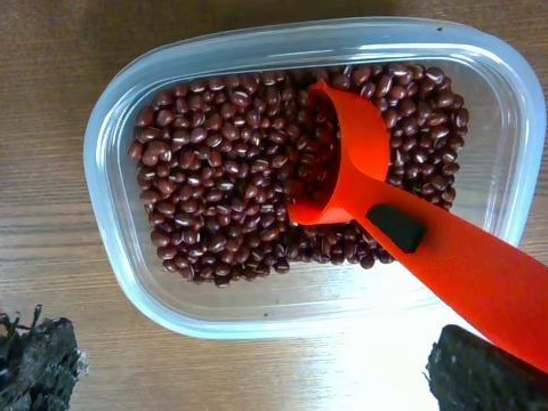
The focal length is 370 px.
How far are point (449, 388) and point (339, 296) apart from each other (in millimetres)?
156

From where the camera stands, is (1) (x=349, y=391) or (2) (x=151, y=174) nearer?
(2) (x=151, y=174)

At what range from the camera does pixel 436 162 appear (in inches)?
6.42

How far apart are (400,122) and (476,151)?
0.033m

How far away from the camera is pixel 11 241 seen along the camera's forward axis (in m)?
0.215

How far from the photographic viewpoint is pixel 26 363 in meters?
0.073

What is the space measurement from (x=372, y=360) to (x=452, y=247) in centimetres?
20.7

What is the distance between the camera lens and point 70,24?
0.564 ft

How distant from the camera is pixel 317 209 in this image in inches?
6.18

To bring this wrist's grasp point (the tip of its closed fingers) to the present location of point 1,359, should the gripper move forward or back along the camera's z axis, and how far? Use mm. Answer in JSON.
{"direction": "back", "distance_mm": 27}

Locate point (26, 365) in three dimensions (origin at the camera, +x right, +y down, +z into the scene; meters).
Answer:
(-0.050, 0.033, 0.073)

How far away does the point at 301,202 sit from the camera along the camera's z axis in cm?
16.5

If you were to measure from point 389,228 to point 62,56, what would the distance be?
0.571 ft

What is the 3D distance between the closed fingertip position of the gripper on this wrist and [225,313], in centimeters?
6.8

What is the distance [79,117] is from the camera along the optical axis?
189 millimetres

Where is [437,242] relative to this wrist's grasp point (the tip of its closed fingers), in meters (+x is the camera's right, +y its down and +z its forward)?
(0.046, -0.025, 0.002)

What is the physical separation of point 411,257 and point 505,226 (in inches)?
2.82

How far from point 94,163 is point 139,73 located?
0.035 metres

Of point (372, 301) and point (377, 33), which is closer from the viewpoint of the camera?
point (377, 33)

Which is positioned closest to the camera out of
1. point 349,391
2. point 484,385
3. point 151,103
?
point 484,385

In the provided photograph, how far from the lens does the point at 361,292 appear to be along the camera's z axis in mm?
245

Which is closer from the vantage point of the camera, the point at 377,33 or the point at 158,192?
the point at 377,33

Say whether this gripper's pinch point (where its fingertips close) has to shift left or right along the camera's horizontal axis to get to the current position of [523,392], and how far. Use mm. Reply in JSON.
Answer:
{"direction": "right", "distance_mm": 47}

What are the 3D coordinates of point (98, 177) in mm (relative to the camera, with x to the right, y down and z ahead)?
(-61, -10, 125)

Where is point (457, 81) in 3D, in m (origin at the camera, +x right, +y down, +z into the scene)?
(0.070, -0.048, 0.144)

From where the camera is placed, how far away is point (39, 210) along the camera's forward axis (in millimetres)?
208

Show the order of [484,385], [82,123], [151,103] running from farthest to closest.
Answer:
1. [82,123]
2. [151,103]
3. [484,385]
